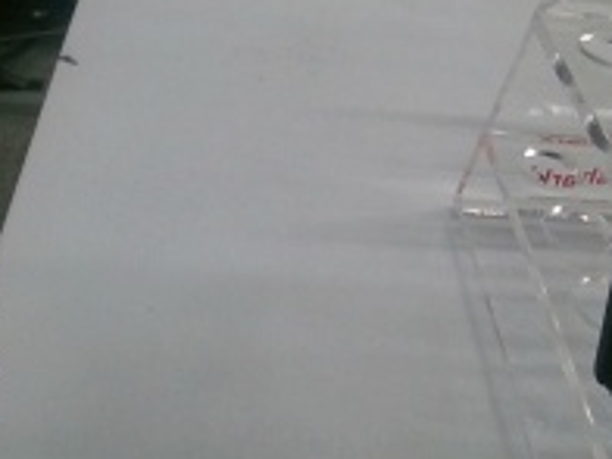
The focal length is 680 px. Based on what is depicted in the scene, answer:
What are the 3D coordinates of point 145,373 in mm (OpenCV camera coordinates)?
(-42, 38, 172)

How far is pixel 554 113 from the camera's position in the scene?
0.904 feet

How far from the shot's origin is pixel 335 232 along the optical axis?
217 millimetres

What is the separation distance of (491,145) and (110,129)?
135 millimetres

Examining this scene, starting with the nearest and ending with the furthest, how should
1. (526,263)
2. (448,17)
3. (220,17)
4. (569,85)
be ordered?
1. (569,85)
2. (526,263)
3. (220,17)
4. (448,17)

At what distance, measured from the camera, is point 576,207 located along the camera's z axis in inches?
9.40

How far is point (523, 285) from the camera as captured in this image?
0.213 meters

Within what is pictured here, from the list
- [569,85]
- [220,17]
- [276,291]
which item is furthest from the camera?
[220,17]

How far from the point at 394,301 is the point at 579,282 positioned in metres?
0.058

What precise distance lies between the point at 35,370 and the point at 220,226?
72 mm

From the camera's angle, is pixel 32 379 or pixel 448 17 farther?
pixel 448 17

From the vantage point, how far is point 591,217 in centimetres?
23.7

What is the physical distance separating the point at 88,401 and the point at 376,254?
0.316ft

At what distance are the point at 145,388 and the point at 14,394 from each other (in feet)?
0.109

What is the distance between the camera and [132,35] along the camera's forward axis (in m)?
0.280

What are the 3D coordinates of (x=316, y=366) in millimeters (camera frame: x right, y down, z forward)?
(2, 37, 182)

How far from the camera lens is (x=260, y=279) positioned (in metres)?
0.200

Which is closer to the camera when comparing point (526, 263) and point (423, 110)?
point (526, 263)

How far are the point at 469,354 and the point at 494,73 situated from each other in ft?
0.475

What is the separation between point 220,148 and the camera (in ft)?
0.780

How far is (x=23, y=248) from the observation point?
19.6cm

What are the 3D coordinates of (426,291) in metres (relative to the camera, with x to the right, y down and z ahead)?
(0.035, 0.019, 0.206)

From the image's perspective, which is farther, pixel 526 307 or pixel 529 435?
pixel 526 307
